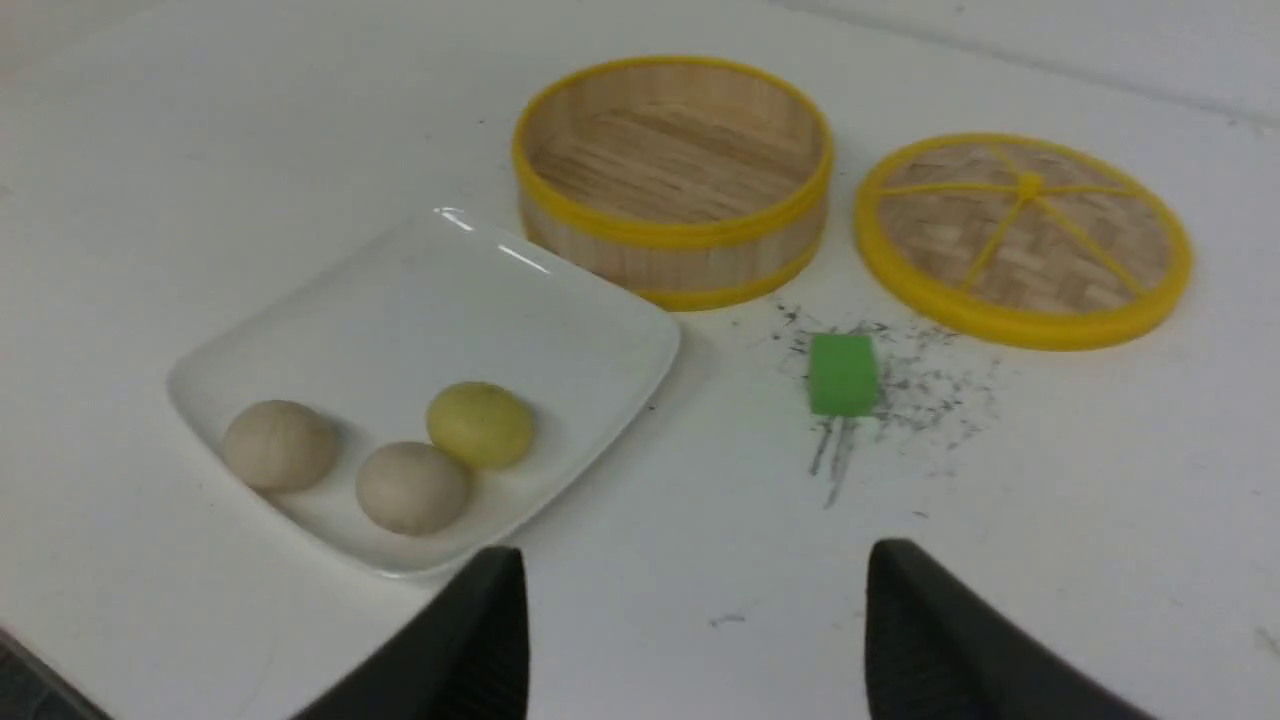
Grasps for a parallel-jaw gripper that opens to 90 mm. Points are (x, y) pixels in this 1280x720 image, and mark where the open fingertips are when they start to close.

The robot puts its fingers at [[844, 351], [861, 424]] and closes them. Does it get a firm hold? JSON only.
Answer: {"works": true}

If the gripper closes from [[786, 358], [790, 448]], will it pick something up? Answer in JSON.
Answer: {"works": false, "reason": "slips"}

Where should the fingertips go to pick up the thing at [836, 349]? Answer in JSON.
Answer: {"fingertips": [[789, 384], [887, 386]]}

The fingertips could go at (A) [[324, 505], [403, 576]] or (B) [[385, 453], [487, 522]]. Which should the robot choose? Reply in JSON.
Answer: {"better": "B", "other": "slips"}

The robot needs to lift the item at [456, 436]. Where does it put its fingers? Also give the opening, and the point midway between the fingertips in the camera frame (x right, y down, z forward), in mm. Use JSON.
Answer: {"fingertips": [[415, 434], [500, 490]], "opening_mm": 65, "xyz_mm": [-108, 46, 484]}

